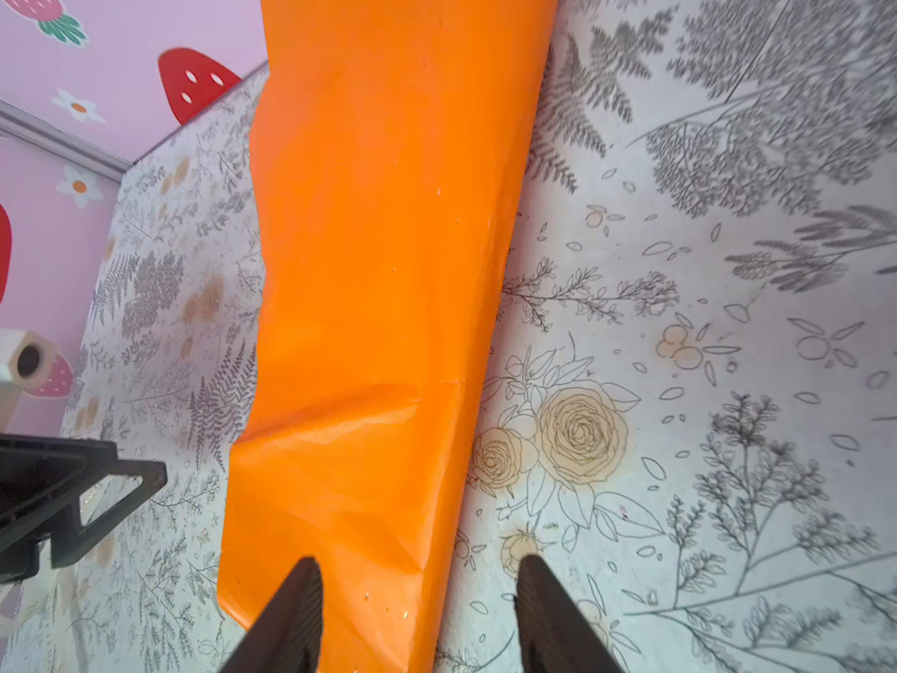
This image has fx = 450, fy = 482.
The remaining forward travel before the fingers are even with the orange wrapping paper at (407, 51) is 0.223 m.
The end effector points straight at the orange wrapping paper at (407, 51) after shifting 0.003 m to the left and 0.105 m up.
